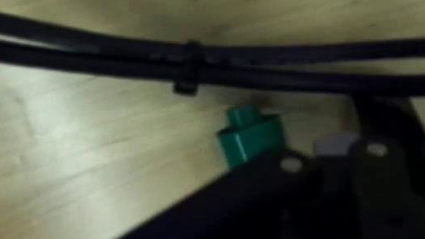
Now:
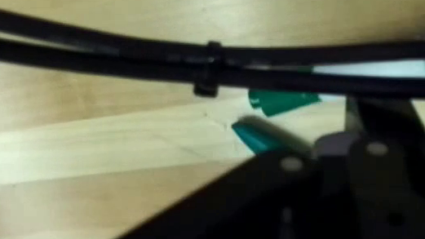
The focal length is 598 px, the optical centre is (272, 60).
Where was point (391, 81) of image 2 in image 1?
moved
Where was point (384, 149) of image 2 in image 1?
on the gripper
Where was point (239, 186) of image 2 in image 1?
on the gripper
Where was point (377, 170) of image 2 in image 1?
on the gripper
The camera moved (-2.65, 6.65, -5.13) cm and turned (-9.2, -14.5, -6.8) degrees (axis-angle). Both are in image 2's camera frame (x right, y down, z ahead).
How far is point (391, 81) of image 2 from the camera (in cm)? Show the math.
Match in image 1: it moved, so can't triangulate
Estimated depth ≈ 14.9 cm
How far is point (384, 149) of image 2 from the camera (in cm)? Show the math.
Match in image 1: it moves with the camera, so can't triangulate
Estimated depth ≈ 12.7 cm
